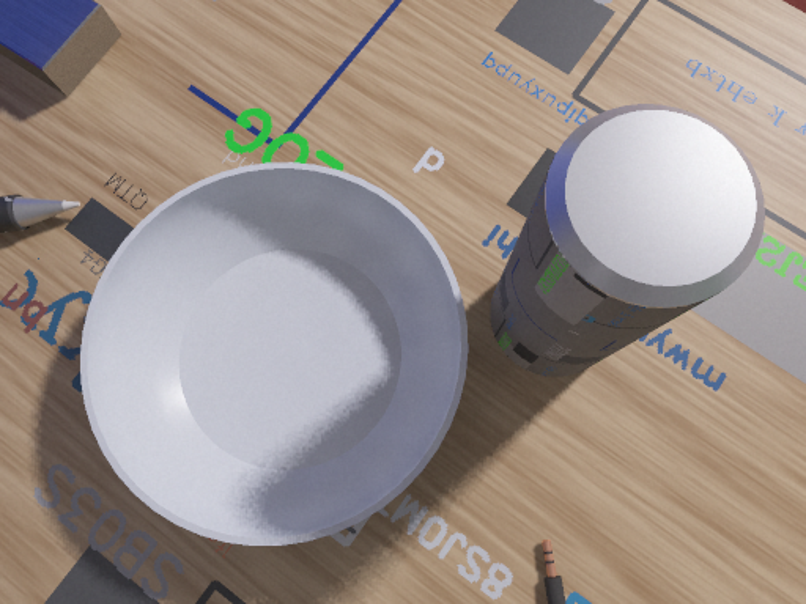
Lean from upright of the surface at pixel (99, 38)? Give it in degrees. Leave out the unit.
0
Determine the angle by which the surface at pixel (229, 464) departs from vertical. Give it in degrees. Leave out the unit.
56
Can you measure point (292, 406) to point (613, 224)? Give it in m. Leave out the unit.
0.166
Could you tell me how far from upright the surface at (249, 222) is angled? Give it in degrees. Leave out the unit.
47
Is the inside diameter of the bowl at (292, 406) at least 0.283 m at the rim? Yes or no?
No
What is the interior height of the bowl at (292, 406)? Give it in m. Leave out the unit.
0.033
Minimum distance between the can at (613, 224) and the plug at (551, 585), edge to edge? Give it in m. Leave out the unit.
0.064
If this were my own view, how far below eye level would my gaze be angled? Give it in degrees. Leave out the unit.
76
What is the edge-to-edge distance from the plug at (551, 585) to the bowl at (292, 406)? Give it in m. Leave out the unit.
0.060
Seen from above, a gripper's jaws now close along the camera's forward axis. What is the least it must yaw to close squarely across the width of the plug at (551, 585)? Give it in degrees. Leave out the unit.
83
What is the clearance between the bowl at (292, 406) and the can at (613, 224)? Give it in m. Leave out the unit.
0.014
